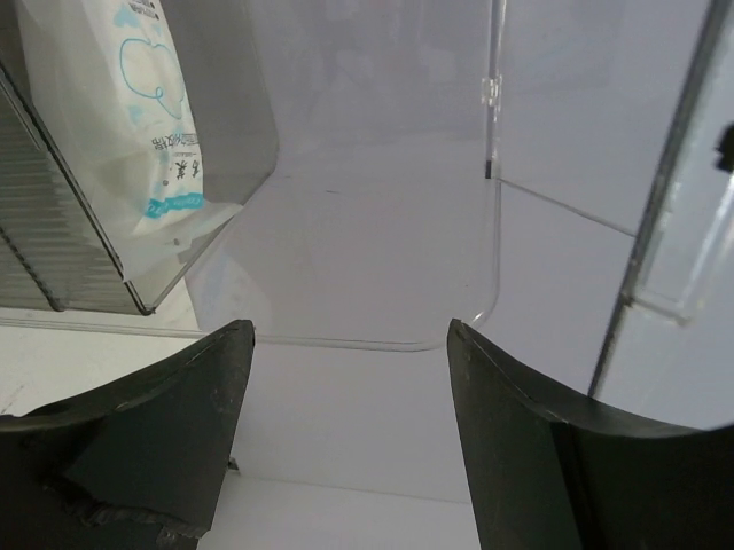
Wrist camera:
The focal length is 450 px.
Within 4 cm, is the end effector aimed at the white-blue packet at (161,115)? nope
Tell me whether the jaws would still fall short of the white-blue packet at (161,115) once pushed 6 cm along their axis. yep
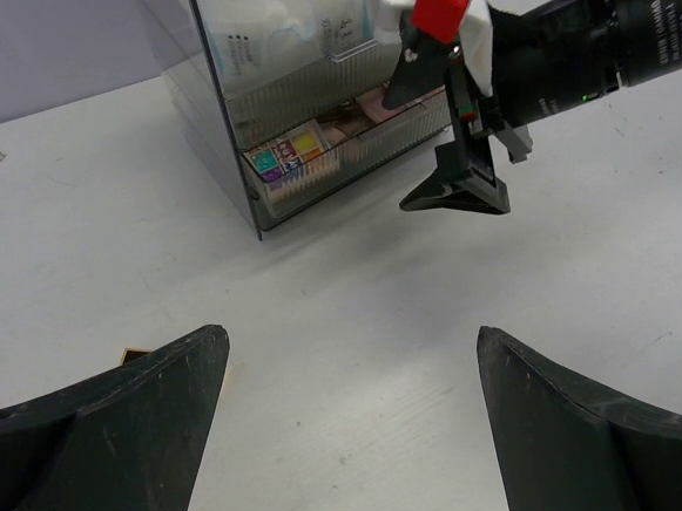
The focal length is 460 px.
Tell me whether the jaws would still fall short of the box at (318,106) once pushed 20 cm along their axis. yep
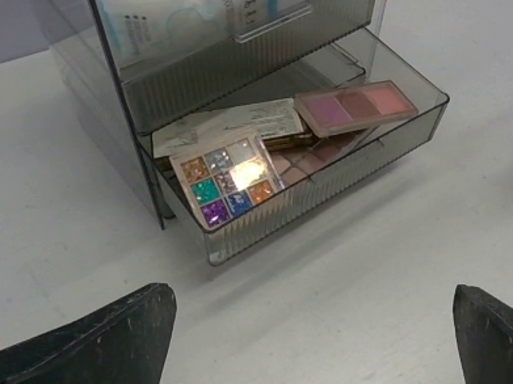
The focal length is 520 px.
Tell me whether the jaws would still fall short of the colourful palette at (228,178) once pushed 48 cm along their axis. nope
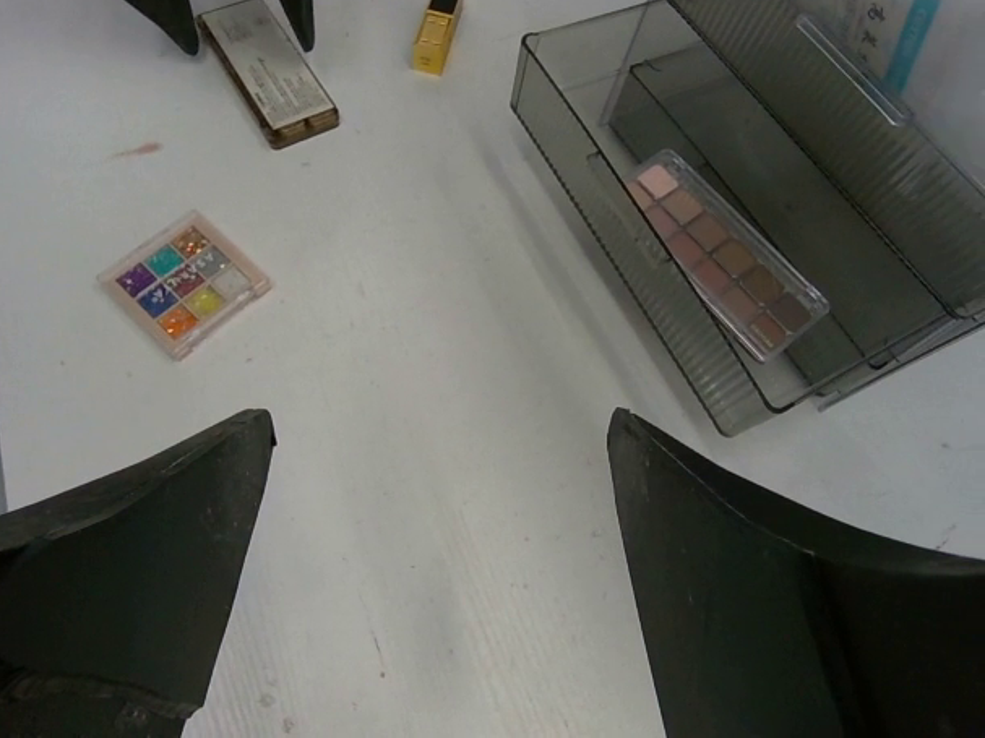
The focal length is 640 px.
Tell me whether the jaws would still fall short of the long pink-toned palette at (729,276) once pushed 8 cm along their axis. yep
